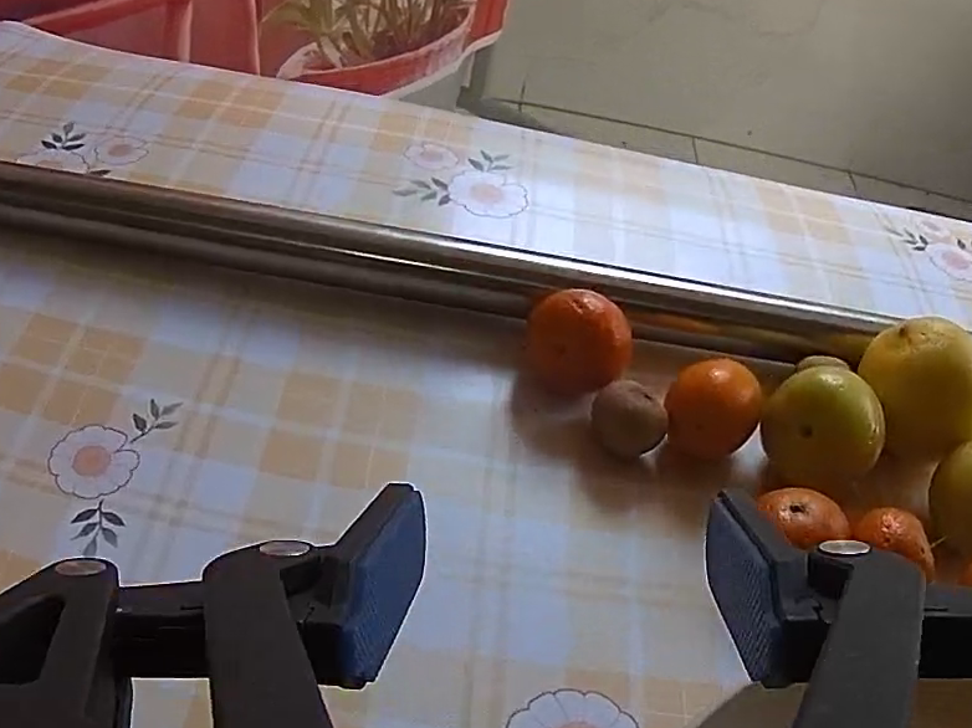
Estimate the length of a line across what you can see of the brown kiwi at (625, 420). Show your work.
Physical span ≈ 2.8 cm
Edge pixels: (598, 393), (655, 450)
Span in pixels = √((655 − 598)² + (450 − 393)²) = 81 px
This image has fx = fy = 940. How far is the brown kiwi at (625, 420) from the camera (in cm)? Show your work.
Distance from the camera = focal length × physical span ÷ span in pixels = 940 × 2.8 ÷ 81 = 32.5 cm
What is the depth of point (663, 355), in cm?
37.4
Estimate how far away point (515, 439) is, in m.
0.325
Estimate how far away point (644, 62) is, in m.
1.439
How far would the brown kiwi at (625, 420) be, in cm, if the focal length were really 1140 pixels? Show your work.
Distance from the camera = focal length × physical span ÷ span in pixels = 1140 × 2.8 ÷ 81 = 39.4 cm
